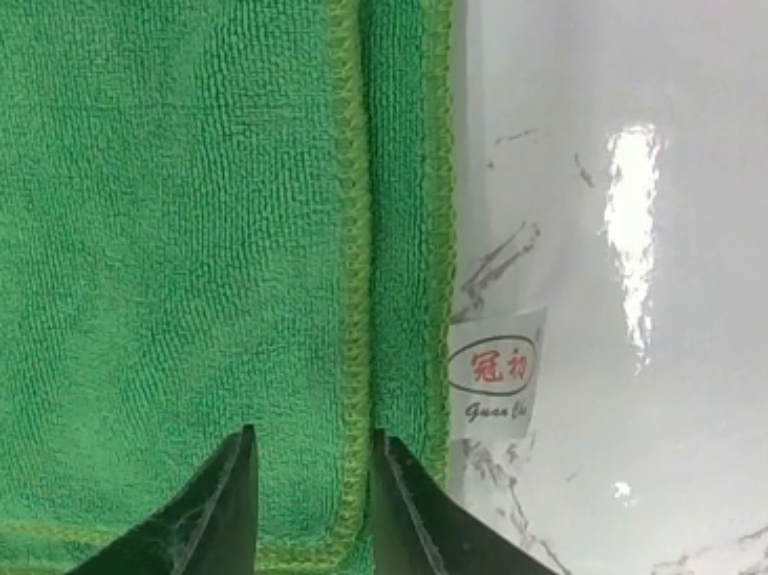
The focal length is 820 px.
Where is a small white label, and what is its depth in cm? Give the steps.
Location: (489, 353)
Edges: (447, 370), (535, 375)
Span in the image = √((535 − 447)² + (375 − 370)²) = 88 px
Actual span ≈ 1.8 cm
Depth = focal length × actual span / span in the image = 820 × 1.8 / 88 = 16.8 cm
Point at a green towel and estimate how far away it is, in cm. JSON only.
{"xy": [53, 143], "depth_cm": 16.1}
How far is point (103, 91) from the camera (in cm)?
15.5
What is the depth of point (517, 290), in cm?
15.9
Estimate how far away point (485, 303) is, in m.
0.161
